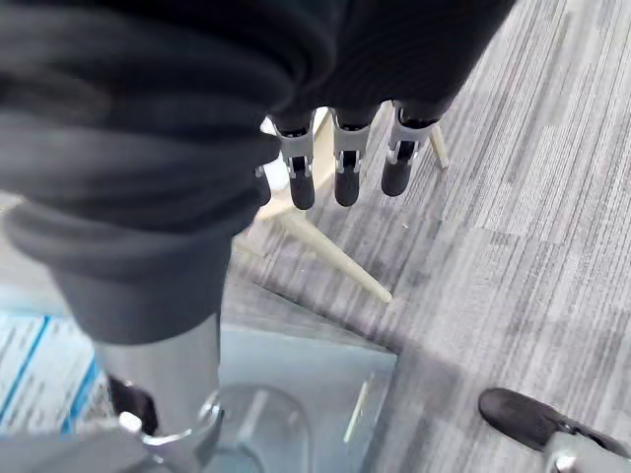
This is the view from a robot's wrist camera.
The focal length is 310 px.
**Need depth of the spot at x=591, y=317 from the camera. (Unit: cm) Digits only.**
50.3

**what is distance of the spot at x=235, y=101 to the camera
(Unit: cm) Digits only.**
5.1

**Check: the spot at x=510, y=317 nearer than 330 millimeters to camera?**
no

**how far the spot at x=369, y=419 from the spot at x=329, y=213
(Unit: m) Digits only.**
0.465

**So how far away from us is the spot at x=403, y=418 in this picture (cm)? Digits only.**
57.1

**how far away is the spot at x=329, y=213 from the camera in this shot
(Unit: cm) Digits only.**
79.3

